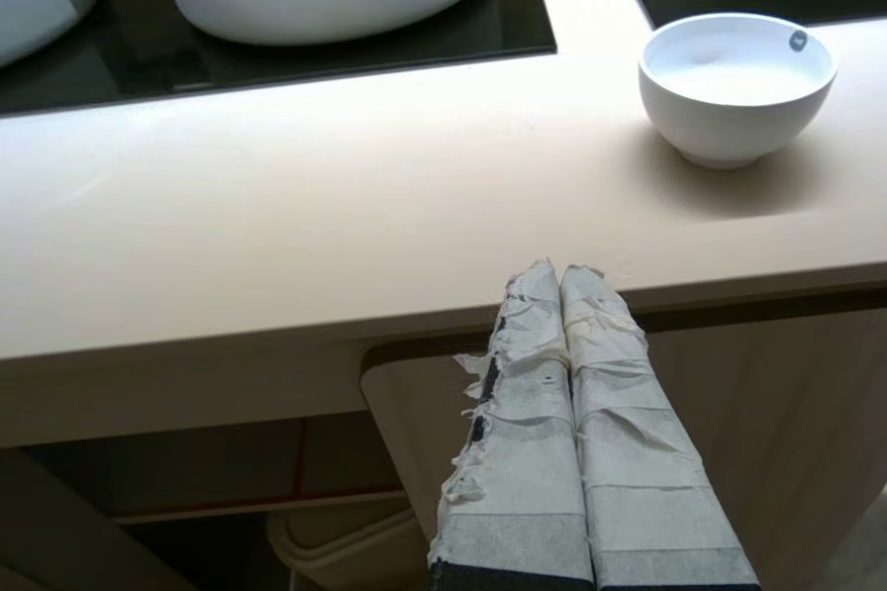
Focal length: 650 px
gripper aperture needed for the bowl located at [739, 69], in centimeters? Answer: 10.1
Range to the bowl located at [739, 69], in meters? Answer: 0.425
